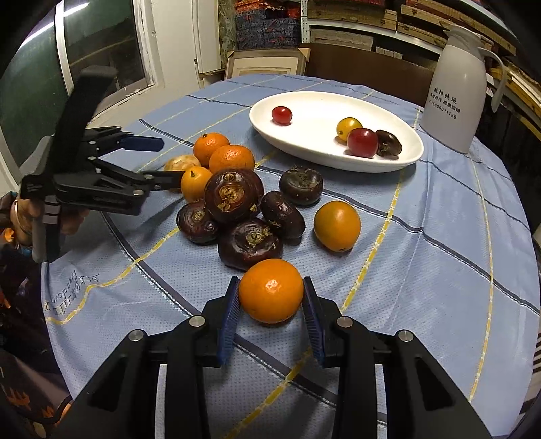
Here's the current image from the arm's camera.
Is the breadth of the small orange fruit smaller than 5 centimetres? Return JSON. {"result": true}
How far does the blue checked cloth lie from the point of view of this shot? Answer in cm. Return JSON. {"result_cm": 13.9}
